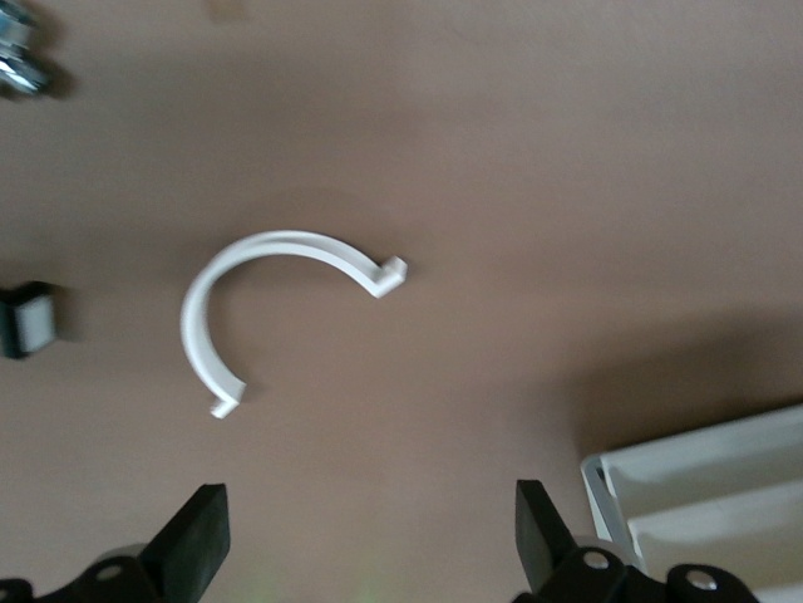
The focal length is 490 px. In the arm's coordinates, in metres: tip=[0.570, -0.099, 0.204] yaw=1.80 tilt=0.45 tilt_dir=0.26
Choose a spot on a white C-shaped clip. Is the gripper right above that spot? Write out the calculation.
White C-shaped clip: pixel (257, 249)
Where the gripper would land: (383, 243)
Error right in the image ≈ -0.085 m
Error up in the image ≈ 0.004 m
Image right, in the arm's axes = (cos(yaw), sin(yaw)) = (cos(1.80), sin(1.80)) = (-0.227, 0.974)
Image up, in the arm's axes = (-sin(yaw), cos(yaw)) = (-0.974, -0.227)
Move = error right × image right + error up × image up = -0.085 × (-0.227, 0.974) + 0.004 × (-0.974, -0.227) = (0.015, -0.084) m
Target = tip + move = (0.570, -0.099) + (0.015, -0.084) = (0.585, -0.183) m
Length of the move = √(0.015² + (-0.084)²) = 0.085 m
Lined up (within 0.02 m)? 0.085 ≥ 0.02, so no
